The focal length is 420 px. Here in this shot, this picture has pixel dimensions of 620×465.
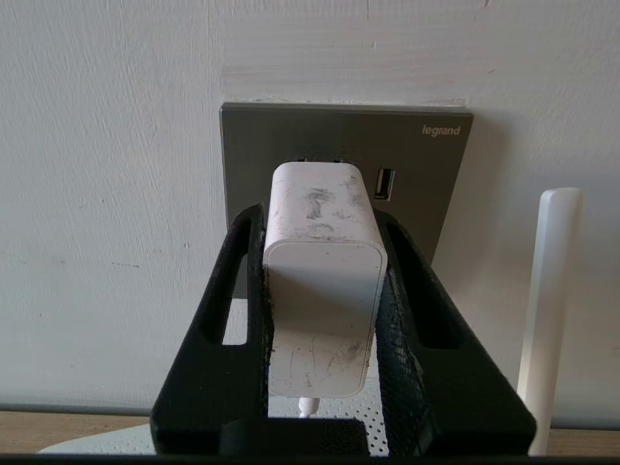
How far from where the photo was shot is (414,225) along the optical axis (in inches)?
6.82

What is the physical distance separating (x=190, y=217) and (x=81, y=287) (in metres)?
0.073

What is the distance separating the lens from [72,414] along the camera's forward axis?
9.59 inches

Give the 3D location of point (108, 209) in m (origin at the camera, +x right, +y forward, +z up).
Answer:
(-0.087, 0.175, 0.010)

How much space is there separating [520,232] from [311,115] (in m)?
0.105

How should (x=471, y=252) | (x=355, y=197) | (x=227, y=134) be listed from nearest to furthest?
1. (x=355, y=197)
2. (x=227, y=134)
3. (x=471, y=252)

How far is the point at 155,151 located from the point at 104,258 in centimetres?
6.3

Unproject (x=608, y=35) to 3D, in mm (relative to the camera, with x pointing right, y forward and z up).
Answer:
(97, 145, 64)

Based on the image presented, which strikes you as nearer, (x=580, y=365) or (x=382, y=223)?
(x=382, y=223)

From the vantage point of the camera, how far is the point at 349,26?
140 millimetres

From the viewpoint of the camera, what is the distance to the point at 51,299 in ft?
0.666

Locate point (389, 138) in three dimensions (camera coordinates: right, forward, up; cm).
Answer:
(2.8, 15.3, 3.3)

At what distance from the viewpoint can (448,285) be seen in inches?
7.87

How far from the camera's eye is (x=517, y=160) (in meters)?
0.167

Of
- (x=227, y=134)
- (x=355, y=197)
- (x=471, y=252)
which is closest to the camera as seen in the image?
(x=355, y=197)

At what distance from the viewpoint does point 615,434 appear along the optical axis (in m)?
0.266

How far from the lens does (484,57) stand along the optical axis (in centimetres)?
14.6

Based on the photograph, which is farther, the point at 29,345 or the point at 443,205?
the point at 29,345

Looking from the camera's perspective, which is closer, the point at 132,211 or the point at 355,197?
the point at 355,197

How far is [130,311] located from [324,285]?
0.472ft

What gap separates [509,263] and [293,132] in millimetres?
116

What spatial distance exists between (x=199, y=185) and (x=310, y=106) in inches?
2.21

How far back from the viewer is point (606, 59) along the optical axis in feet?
0.488
